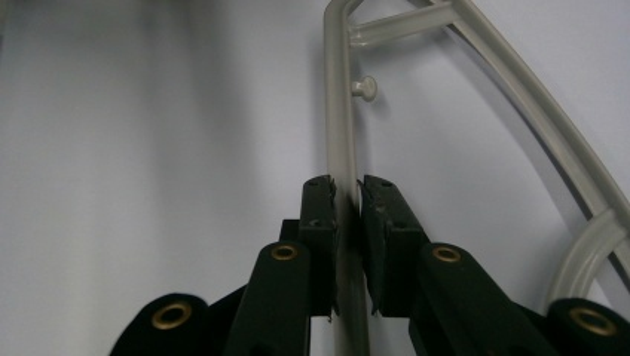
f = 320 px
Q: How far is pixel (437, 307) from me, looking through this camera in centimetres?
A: 6.4
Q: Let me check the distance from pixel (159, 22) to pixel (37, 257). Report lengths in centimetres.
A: 14.4
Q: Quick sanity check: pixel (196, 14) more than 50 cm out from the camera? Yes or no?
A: No.
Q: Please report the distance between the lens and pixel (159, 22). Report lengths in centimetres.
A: 19.5
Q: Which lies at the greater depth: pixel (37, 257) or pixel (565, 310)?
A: pixel (37, 257)
